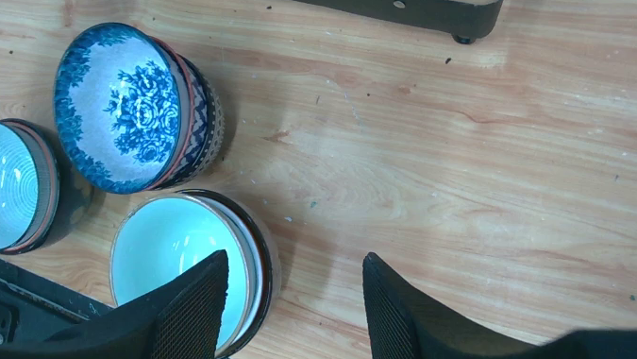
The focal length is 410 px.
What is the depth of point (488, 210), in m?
0.300
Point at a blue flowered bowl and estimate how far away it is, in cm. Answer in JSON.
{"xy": [118, 97], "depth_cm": 33.2}
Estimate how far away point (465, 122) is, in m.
0.305
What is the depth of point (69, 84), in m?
0.307
